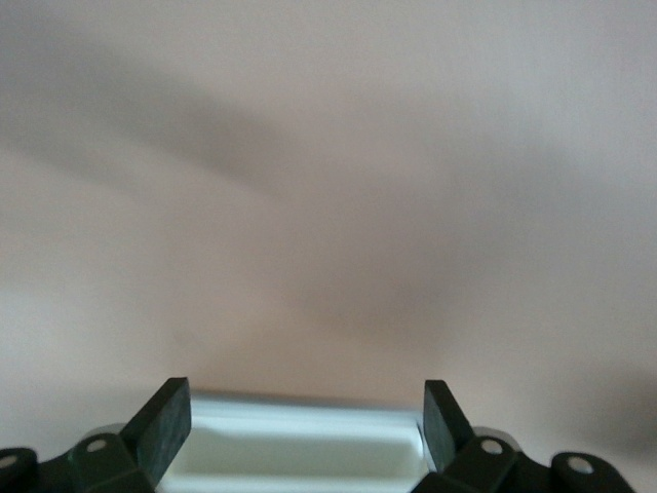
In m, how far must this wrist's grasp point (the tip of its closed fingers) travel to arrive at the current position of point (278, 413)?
0.282

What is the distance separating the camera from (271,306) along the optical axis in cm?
35.6

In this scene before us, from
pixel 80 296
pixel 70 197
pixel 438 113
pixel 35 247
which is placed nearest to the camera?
pixel 438 113

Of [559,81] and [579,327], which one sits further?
[579,327]

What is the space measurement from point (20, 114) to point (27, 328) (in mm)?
204

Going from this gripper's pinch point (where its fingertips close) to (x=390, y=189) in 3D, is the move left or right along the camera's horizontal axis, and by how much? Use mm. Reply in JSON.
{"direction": "right", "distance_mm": 54}

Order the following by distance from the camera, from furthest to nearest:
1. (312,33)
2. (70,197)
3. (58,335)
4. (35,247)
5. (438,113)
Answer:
(58,335) → (35,247) → (70,197) → (438,113) → (312,33)

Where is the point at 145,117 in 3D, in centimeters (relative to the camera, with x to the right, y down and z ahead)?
(-12.4, -8.8, 26.2)

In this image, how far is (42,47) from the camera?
9.37 inches

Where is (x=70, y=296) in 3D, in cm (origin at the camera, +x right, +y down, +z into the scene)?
(-22.7, 3.9, 34.2)

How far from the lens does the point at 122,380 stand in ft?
1.326

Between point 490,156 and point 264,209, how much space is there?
0.169m

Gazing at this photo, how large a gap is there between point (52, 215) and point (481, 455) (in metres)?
0.328

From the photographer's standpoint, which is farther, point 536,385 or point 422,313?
point 536,385

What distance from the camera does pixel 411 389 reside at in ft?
1.411

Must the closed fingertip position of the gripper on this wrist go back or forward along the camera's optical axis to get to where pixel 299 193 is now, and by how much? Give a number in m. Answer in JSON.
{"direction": "forward", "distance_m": 0.132}

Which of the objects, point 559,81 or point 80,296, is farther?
point 80,296

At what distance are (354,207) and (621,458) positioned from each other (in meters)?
0.528

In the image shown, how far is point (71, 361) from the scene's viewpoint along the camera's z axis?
0.386 metres

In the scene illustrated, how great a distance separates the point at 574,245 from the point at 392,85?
20.7 cm

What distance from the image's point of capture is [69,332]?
14.37 inches

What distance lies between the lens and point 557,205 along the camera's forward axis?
30.9cm

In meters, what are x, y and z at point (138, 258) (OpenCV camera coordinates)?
(-0.158, 0.006, 0.323)

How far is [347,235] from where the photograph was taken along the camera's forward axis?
1.042ft

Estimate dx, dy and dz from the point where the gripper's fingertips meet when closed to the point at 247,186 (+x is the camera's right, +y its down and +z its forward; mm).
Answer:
(-51, -109, 127)

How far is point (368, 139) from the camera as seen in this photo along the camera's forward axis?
0.275 metres

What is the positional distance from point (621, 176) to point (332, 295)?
0.800 ft
